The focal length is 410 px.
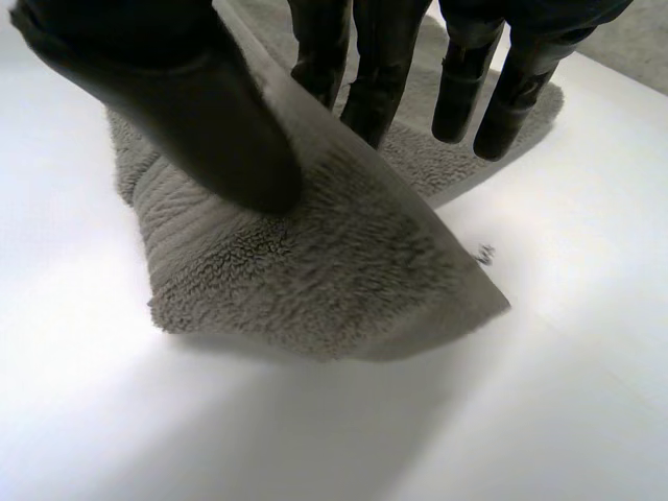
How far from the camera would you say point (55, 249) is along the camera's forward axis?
0.838 feet

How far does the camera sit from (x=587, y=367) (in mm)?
270

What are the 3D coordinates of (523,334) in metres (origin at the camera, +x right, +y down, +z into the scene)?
(0.130, 0.059, 0.275)

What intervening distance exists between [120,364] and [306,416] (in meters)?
0.105

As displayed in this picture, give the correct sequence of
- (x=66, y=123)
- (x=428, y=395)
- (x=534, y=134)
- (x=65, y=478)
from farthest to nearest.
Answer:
(x=534, y=134)
(x=66, y=123)
(x=428, y=395)
(x=65, y=478)

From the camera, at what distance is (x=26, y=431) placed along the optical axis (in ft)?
0.651

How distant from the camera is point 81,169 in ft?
0.941

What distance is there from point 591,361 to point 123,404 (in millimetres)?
289

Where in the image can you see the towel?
(314, 283)

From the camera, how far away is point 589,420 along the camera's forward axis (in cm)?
24.9

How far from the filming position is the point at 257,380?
228 mm

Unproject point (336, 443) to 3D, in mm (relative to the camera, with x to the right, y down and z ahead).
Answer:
(3, 105, 220)

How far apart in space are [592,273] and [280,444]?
26.3 centimetres

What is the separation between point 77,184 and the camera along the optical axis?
0.284 meters

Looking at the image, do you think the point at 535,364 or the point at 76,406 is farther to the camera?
the point at 535,364

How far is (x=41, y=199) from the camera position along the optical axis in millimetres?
276

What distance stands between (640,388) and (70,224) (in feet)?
1.274

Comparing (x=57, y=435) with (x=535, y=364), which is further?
(x=535, y=364)
